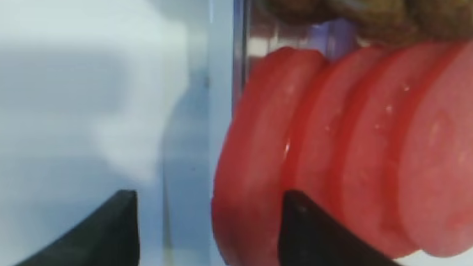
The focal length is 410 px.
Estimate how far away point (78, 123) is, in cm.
17.0
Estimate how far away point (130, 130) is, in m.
0.171
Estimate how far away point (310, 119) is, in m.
0.126
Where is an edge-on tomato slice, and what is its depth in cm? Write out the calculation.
Pixel: (432, 170)
Edge pixels: (432, 71), (432, 254)
Span in pixels = 254 - 71 = 183 px
Actual span: about 6.7 cm
Distance = focal length * actual span / span in pixels = 410 * 6.7 / 183 = 15.0 cm
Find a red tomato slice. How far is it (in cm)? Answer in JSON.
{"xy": [247, 198], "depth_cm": 11.2}
